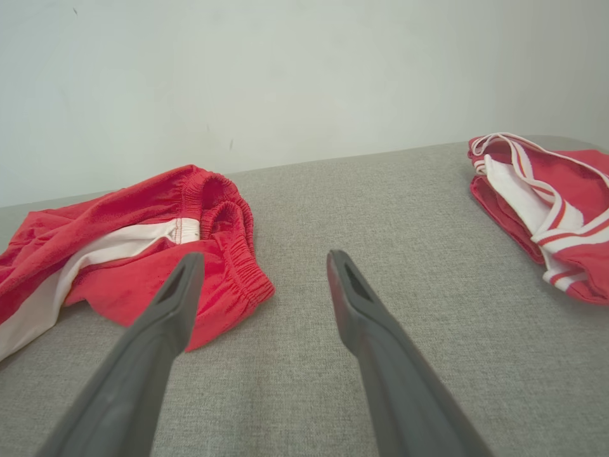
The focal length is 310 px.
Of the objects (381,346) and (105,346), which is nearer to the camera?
(381,346)

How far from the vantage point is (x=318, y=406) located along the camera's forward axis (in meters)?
0.148

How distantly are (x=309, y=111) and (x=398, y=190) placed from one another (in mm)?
295

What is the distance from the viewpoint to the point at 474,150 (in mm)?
298

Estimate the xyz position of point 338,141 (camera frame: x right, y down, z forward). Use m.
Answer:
(0.059, -0.153, 0.566)

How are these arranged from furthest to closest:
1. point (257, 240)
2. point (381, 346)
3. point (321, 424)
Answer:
1. point (257, 240)
2. point (321, 424)
3. point (381, 346)

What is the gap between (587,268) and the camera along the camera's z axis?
6.61 inches

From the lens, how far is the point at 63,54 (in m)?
0.485

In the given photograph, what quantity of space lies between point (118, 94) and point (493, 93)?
2.042 ft

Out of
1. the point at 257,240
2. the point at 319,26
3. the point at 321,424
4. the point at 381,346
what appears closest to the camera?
the point at 381,346

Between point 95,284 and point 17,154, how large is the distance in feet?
1.928

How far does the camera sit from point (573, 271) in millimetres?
177

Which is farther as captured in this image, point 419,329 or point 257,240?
point 257,240

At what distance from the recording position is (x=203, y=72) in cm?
50.9

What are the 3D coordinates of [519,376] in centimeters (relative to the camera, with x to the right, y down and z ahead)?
(10.5, 7.2, 15.2)

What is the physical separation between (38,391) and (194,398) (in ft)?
0.340

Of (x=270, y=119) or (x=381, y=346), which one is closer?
(x=381, y=346)

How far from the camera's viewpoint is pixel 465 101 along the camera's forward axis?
53.8 cm

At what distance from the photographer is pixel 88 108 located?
0.525m

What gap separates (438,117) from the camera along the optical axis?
0.549 metres

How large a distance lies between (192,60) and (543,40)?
53.8cm

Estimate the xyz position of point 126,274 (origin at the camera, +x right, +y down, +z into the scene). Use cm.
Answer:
(-11.7, 3.0, 19.2)

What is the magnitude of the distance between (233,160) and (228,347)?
45.7 centimetres
